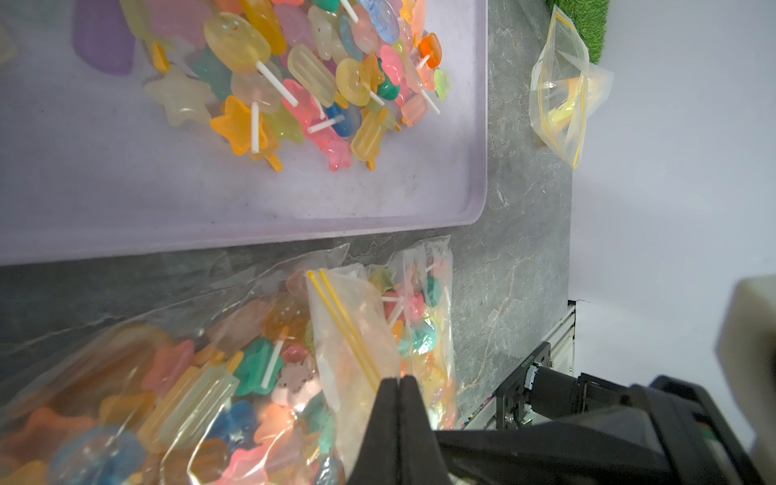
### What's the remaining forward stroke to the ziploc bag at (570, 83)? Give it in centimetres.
33.6 centimetres

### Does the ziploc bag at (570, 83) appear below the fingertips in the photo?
nope

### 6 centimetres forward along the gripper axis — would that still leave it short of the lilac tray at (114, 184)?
nope

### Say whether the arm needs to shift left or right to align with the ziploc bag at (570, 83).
right

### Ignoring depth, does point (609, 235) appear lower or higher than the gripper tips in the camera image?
higher

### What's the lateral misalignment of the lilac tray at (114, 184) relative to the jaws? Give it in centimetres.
9.9 centimetres to the left

